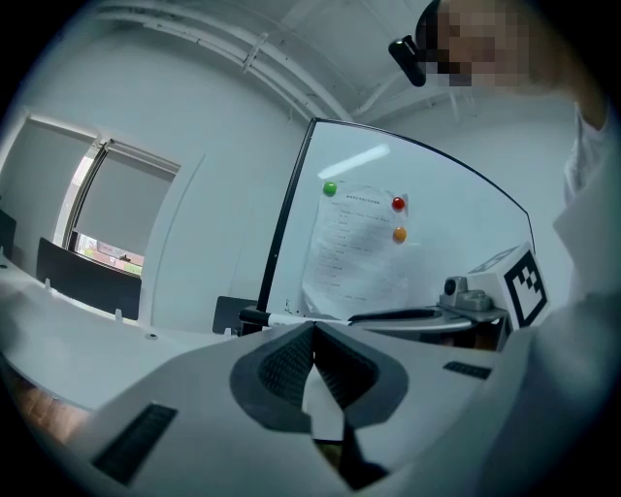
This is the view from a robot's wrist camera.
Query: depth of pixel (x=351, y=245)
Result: ~28.6 cm
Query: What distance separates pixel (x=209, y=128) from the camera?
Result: ~76.5 cm
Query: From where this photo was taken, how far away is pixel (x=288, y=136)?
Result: ~123.9 cm
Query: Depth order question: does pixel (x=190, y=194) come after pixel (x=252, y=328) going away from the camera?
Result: yes
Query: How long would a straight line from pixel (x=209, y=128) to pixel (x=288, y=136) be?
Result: ~74.6 cm
